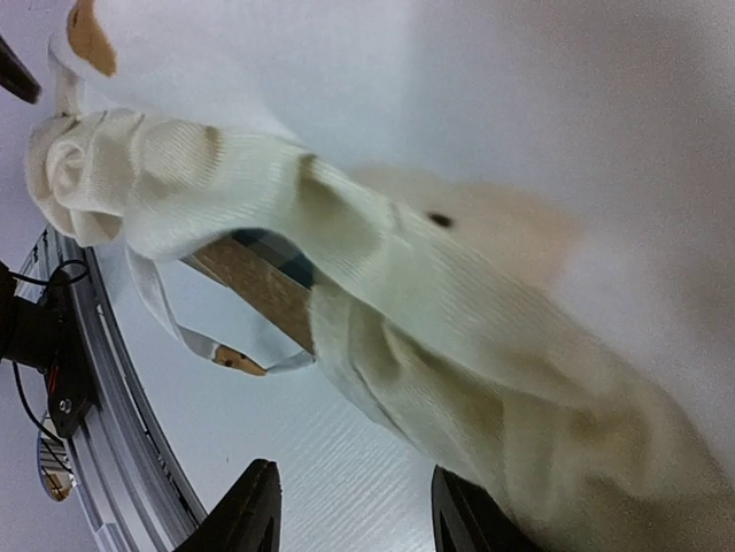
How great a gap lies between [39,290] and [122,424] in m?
0.270

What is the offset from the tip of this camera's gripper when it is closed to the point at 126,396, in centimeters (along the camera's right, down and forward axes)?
(-19.0, 4.6, 18.3)

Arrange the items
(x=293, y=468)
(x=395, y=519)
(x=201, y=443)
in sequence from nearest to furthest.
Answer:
(x=395, y=519) → (x=293, y=468) → (x=201, y=443)

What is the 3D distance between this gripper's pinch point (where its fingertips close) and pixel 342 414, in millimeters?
118

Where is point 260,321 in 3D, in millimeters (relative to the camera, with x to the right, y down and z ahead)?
(-65, 29, 254)

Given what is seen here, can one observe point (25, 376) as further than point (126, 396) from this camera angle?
Yes

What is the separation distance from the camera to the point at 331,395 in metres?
0.216

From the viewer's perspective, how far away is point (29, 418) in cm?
31.6

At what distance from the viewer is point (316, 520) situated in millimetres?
189

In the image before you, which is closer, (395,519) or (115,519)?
(395,519)

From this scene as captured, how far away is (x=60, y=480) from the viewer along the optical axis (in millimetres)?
261

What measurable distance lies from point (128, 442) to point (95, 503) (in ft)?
0.231

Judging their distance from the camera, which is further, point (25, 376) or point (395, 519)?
point (25, 376)

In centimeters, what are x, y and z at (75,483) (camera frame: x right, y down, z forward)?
(-25.0, 18.2, 25.3)

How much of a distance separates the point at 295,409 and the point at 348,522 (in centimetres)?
7.2

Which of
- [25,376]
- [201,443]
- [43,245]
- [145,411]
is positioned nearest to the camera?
[201,443]

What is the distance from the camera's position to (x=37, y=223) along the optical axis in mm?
407

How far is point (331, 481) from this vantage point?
195mm

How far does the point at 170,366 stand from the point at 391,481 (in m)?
0.185

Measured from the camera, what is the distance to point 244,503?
7.2 cm

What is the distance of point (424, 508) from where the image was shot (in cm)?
17.2

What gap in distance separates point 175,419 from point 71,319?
0.185 meters

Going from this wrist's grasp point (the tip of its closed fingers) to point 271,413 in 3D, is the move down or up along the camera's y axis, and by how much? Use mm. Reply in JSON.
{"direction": "down", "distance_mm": 30}

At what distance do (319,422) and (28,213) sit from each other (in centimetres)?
47.9

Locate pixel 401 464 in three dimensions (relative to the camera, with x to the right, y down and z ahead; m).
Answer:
(0.022, 0.096, 0.186)

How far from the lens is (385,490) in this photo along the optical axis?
0.601 feet
